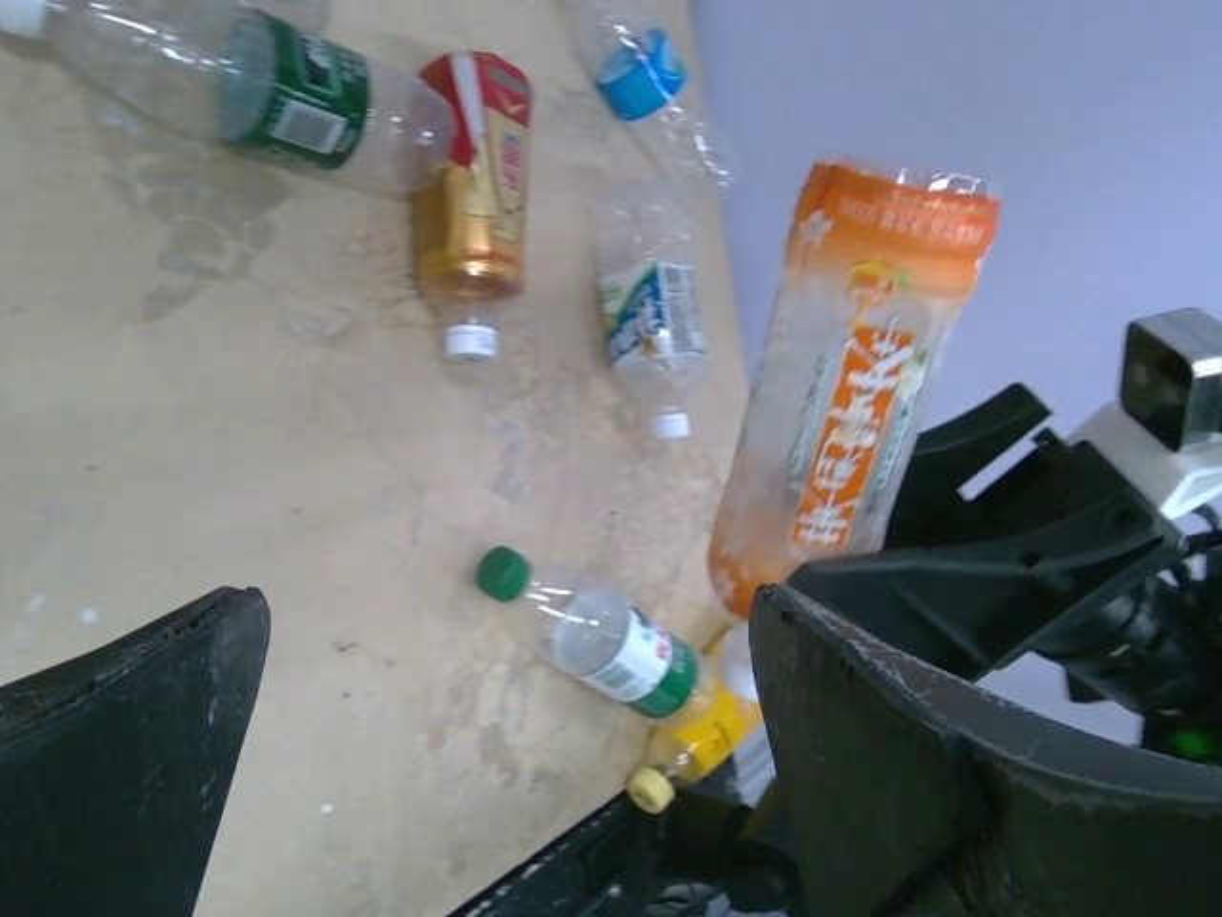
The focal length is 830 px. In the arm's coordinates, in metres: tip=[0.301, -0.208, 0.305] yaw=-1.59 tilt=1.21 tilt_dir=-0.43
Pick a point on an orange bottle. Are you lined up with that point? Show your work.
Orange bottle: pixel (890, 237)
Going straight down, the gripper lands at: (14, 610)
Offset right in the image ~ 0.144 m
Offset up in the image ~ 0.116 m
Image right, in the arm's axes = (cos(yaw), sin(yaw)) = (cos(-1.59), sin(-1.59)) = (-0.019, -1.000)
Image up, in the arm's axes = (-sin(yaw), cos(yaw)) = (1.000, -0.019)
Move = offset right * image right + offset up * image up = 0.144 * (-0.019, -1.000) + 0.116 * (1.000, -0.019) = (0.113, -0.146) m
Goal = tip + move = (0.301, -0.208) + (0.113, -0.146) = (0.414, -0.354) m
Distance to move = sqrt(0.113**2 + (-0.146)**2) = 0.185 m
Lined up (within 0.02 m)? 0.185 >= 0.02, so no
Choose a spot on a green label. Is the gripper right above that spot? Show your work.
Green label: pixel (294, 85)
Going straight down, the gripper lands at: (14, 610)
Offset right in the image ~ 0.071 m
Offset up in the image ~ 0.250 m
Image right, in the arm's axes = (cos(yaw), sin(yaw)) = (cos(-1.59), sin(-1.59)) = (-0.019, -1.000)
Image up, in the arm's axes = (-sin(yaw), cos(yaw)) = (1.000, -0.019)
Move = offset right * image right + offset up * image up = 0.071 * (-0.019, -1.000) + 0.250 * (1.000, -0.019) = (0.249, -0.076) m
Goal = tip + move = (0.301, -0.208) + (0.249, -0.076) = (0.550, -0.284) m
Distance to move = sqrt(0.249**2 + (-0.076)**2) = 0.260 m
Lined up (within 0.02 m)? 0.260 >= 0.02, so no
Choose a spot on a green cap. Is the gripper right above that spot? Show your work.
Green cap: pixel (503, 568)
Going straight down, the gripper lands at: (14, 610)
Offset right in the image ~ 0.243 m
Offset up in the image ~ 0.030 m
Image right, in the arm's axes = (cos(yaw), sin(yaw)) = (cos(-1.59), sin(-1.59)) = (-0.019, -1.000)
Image up, in the arm's axes = (-sin(yaw), cos(yaw)) = (1.000, -0.019)
Move = offset right * image right + offset up * image up = 0.243 * (-0.019, -1.000) + 0.030 * (1.000, -0.019) = (0.025, -0.244) m
Goal = tip + move = (0.301, -0.208) + (0.025, -0.244) = (0.326, -0.452) m
Distance to move = sqrt(0.025**2 + (-0.244)**2) = 0.245 m
Lined up (within 0.02 m)? 0.245 >= 0.02, so no
